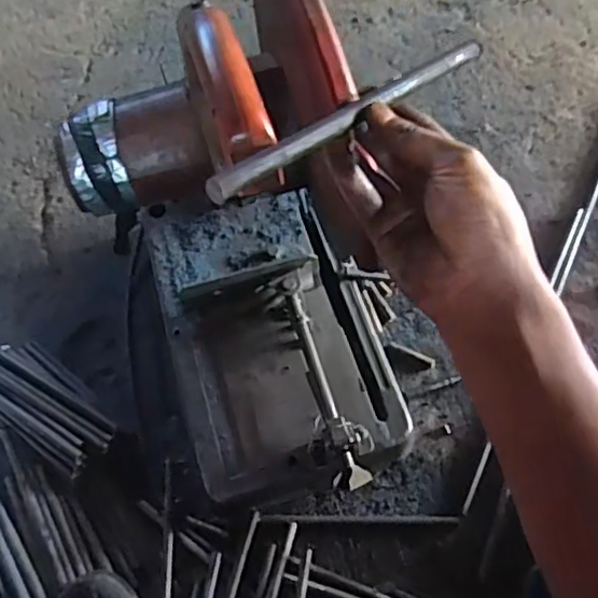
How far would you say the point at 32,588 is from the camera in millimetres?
734

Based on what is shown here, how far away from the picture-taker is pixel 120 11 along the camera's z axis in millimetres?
1250

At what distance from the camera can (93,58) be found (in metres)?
1.186

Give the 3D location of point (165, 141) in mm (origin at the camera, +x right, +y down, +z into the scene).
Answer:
(-122, -144, 601)

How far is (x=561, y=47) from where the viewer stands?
1.148 metres

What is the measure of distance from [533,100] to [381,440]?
0.675 meters

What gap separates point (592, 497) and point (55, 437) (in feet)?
2.211

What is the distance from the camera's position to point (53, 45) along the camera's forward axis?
3.952 feet

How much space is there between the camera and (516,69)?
1.127 meters

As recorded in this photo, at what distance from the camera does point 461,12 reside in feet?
3.948

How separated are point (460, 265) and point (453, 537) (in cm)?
54.4

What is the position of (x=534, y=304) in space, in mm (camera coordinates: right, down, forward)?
(114, 3, 308)

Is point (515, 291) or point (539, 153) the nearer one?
point (515, 291)

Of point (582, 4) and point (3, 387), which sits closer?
point (3, 387)

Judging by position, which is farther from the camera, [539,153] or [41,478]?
[539,153]

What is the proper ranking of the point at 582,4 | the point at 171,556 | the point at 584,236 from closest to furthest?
the point at 171,556, the point at 584,236, the point at 582,4

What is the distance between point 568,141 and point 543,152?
0.047 m

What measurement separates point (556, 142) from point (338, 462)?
65.7 cm

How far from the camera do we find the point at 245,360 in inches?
32.00

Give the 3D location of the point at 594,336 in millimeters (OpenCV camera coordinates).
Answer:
(403, 52, 868)

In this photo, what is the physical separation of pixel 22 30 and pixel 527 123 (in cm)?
92.7

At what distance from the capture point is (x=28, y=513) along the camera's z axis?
0.789 meters

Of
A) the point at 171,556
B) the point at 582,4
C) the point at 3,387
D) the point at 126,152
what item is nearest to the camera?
the point at 126,152
